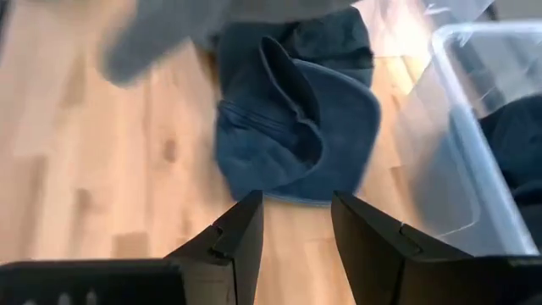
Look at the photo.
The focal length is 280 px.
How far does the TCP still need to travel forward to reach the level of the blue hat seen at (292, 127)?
0.260 metres
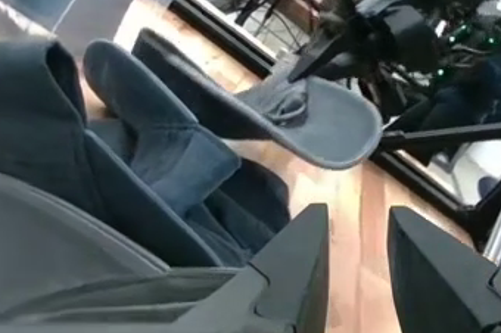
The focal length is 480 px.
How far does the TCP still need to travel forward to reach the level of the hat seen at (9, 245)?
0.082 metres
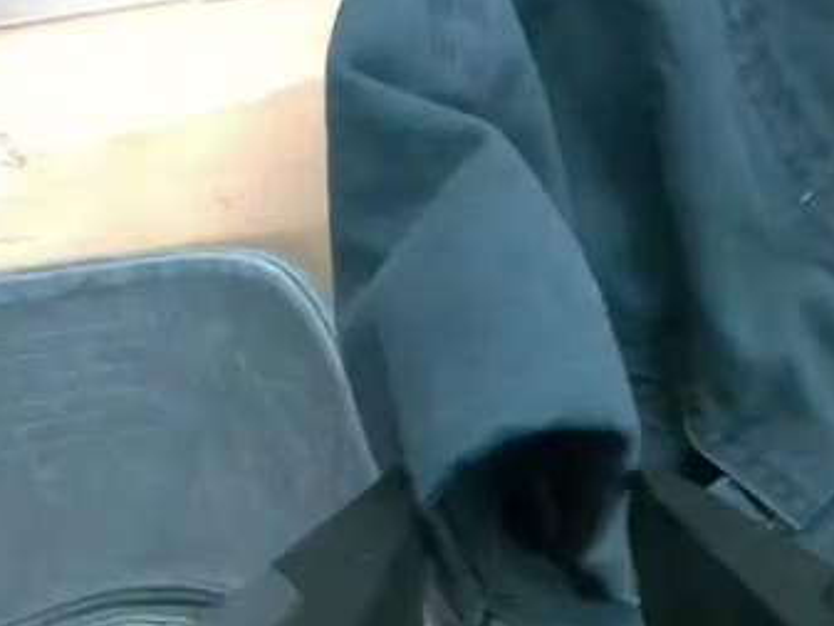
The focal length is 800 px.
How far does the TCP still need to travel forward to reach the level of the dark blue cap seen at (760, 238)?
0.076 metres
